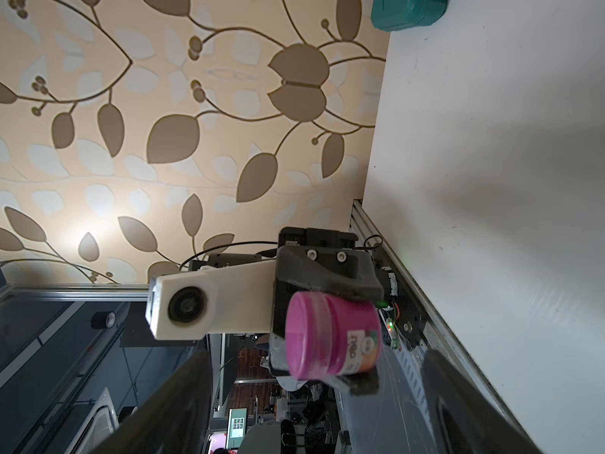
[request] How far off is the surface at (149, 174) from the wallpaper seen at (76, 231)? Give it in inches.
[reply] Straight line: 10.9 inches.
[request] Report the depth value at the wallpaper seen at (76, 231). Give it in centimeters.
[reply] 71.5 centimeters, roughly.
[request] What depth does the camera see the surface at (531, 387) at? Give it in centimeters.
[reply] Maybe 19.7 centimeters.
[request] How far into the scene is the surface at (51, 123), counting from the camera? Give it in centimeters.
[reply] About 59.7 centimeters.
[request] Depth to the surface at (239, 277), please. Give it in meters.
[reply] The surface at (239, 277) sits about 0.170 meters away.
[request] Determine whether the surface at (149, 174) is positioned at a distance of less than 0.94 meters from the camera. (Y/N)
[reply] Y
